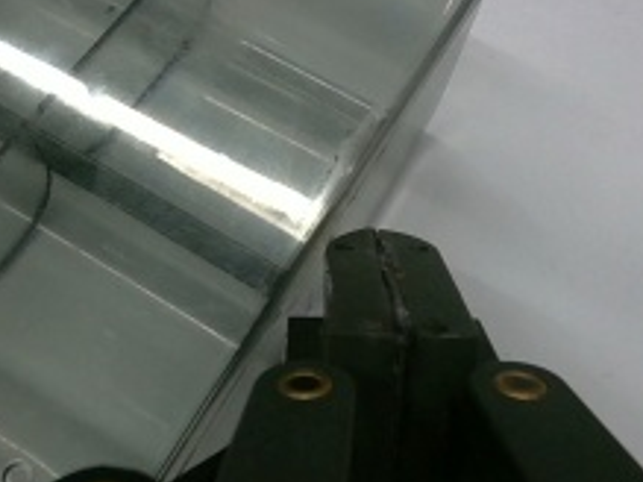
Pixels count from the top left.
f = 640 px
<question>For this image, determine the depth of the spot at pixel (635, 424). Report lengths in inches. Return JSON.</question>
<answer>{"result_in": 5}</answer>
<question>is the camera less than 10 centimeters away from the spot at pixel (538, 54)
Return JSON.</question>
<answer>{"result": false}</answer>
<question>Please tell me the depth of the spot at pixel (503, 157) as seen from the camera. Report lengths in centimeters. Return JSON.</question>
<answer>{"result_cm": 15}</answer>
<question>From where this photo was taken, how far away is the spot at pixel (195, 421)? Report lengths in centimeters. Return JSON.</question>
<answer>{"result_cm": 13}</answer>
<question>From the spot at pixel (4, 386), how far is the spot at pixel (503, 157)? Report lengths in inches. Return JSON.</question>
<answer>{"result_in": 5}</answer>
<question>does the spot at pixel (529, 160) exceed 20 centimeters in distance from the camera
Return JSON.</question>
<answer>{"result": false}</answer>
